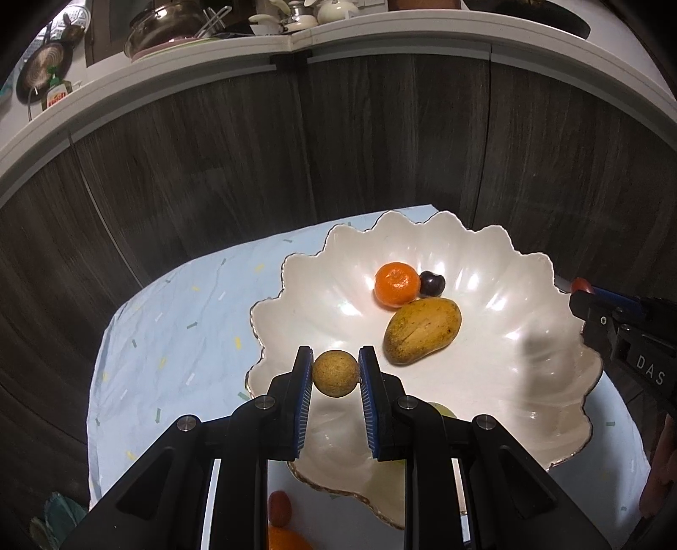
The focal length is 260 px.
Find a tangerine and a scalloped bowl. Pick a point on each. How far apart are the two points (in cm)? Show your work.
Tangerine: pixel (398, 281), depth ≈ 23.6 cm
Scalloped bowl: pixel (518, 361), depth ≈ 18.9 cm
Difference in the image plane ≈ 13.2 cm
Depth difference = 23.6 − 18.9 = 4.7 cm
Total distance = √(difference in the image plane² + depth difference²) = √(13.2² + 4.7²) = 14.0 cm
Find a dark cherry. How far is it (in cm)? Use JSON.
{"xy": [433, 283], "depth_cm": 24.6}
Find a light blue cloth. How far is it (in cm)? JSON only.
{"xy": [177, 352], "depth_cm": 24.2}
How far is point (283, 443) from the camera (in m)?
0.062
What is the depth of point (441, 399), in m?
0.184
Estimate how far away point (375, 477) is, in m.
0.129
